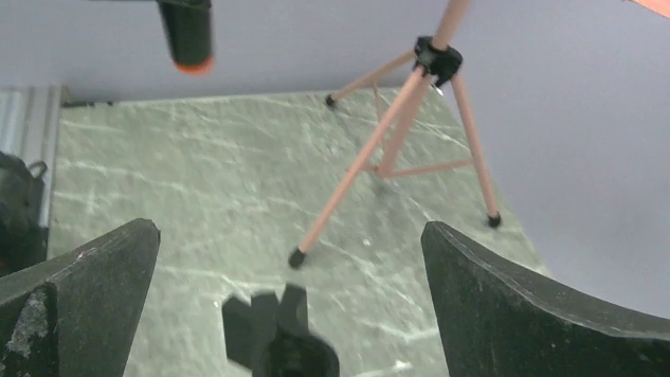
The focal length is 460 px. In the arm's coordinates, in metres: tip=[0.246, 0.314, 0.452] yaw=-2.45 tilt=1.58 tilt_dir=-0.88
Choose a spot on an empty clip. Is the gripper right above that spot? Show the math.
Empty clip: pixel (282, 346)
Spot straight below the gripper: (261, 354)
Offset right in the picture ≈ 0.011 m
Offset up in the picture ≈ 0.007 m
Picture right, in the arm's axes = (cos(yaw), sin(yaw)) = (cos(-2.45), sin(-2.45)) = (-0.770, -0.638)
Picture up, in the arm's axes = (-sin(yaw), cos(yaw)) = (0.638, -0.770)
Move = offset right * picture right + offset up * picture up = 0.011 * (-0.770, -0.638) + 0.007 * (0.638, -0.770) = (-0.004, -0.012) m
Goal = tip + move = (0.246, 0.314) + (-0.004, -0.012) = (0.242, 0.302) m
Length of the move = sqrt((-0.004)^2 + (-0.012)^2) = 0.013 m
Lined up (within 0.02 m)? 0.013 < 0.02, so yes
